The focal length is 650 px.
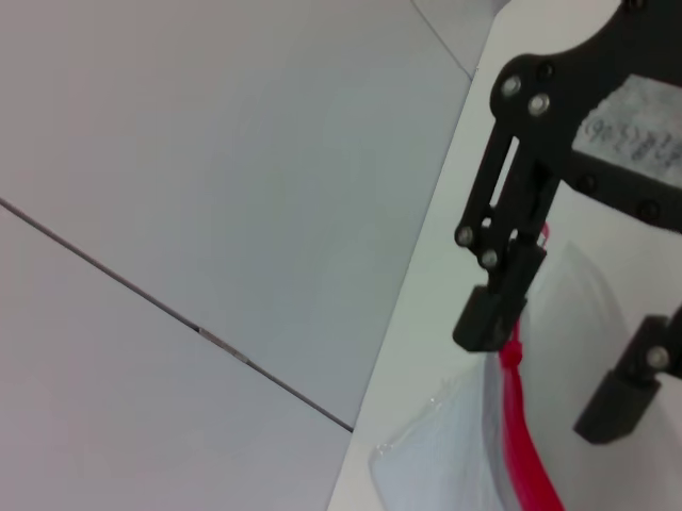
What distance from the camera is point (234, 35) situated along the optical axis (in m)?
0.487

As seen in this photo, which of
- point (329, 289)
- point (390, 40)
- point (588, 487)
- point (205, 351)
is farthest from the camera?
point (390, 40)

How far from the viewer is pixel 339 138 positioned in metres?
0.554

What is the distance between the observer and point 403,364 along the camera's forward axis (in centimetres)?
53.4

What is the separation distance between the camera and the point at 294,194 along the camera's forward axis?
0.511 m

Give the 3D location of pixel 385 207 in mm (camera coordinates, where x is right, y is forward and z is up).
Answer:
(46, 585, 46)

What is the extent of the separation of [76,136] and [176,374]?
0.160m

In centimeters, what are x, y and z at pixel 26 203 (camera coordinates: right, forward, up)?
(-17.4, 37.0, 3.1)

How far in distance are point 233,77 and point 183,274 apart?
155 mm

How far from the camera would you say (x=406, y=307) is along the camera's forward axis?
0.573 meters

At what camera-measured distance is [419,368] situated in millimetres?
518

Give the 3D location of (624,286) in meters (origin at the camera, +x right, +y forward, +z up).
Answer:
(0.191, 0.429, -0.019)

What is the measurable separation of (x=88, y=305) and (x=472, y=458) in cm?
26.4

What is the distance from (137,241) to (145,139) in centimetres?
6.7

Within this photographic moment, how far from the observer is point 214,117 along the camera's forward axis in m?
0.465

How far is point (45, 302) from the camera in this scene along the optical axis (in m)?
0.373

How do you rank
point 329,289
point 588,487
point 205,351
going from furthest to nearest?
point 329,289, point 205,351, point 588,487

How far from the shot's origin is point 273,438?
0.467m

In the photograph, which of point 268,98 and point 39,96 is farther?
point 268,98

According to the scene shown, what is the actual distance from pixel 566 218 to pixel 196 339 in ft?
0.955

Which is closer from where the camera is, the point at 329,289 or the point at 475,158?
the point at 329,289

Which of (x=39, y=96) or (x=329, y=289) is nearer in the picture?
(x=39, y=96)

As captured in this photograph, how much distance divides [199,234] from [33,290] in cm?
11.4
